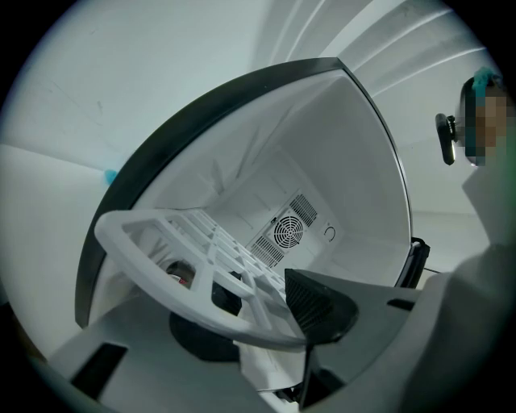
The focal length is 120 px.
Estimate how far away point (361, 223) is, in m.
0.256
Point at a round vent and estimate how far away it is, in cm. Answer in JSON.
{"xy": [289, 231], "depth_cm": 28.7}
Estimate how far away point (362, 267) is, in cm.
23.3
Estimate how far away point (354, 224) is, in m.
0.281
